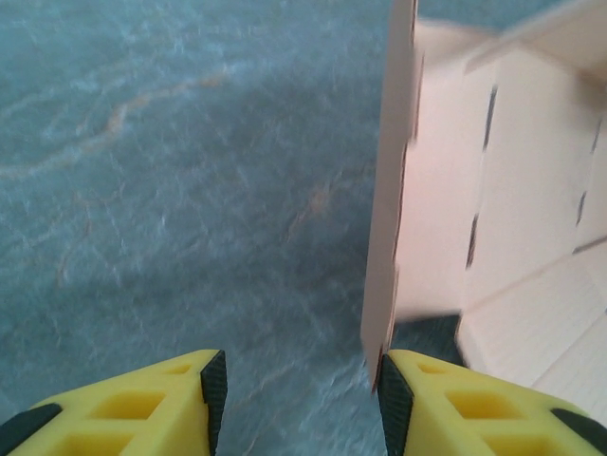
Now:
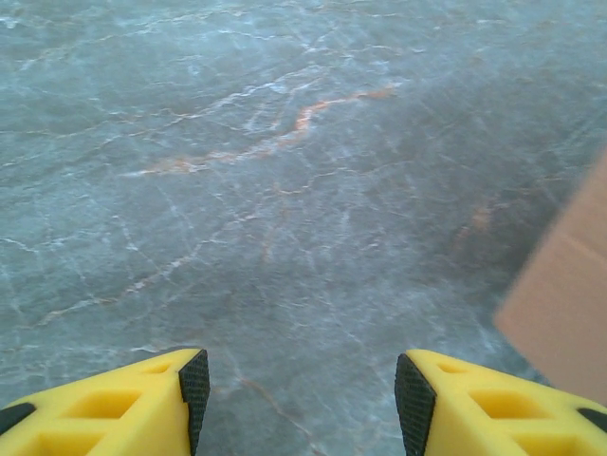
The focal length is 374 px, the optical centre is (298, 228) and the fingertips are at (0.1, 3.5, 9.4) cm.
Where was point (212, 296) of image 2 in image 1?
out of view
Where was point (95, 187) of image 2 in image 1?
out of view
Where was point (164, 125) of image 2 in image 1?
out of view
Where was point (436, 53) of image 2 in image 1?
[280, 31]
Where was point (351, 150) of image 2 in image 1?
[173, 147]
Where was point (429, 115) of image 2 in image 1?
[267, 99]
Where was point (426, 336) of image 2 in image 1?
[251, 337]
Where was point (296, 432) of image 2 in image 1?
out of view
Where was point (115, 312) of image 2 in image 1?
out of view
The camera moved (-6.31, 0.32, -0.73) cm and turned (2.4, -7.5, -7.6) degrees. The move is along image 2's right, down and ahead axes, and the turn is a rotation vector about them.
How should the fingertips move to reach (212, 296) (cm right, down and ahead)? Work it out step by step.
Same point in image 1: out of view, so can't triangulate
Estimated depth ~ 15.3 cm
Right of the camera = (x - centre x) * depth / focal length = (212 - 298) * 15.3 / 374 = -3.5 cm
Down from the camera = (y - centre y) * depth / focal length = (296 - 228) * 15.3 / 374 = 2.8 cm
From the fingertips = (right, down, depth) - fingertips = (-3.5, 2.8, 15.3) - (0.1, 3.5, 9.4) = (-3.6, -0.7, 5.9) cm
If I closed now, would that point be between the fingertips? no
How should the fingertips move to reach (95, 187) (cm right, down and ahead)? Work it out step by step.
Same point in image 1: out of view, so can't triangulate
Estimated depth ~ 16.3 cm
Right of the camera ~ -9.0 cm
Down from the camera ~ -1.8 cm
From the fingertips = (right, down, depth) - fingertips = (-9.0, -1.8, 16.3) - (0.1, 3.5, 9.4) = (-9.1, -5.3, 6.9) cm
If I closed now, would that point be between the fingertips? no
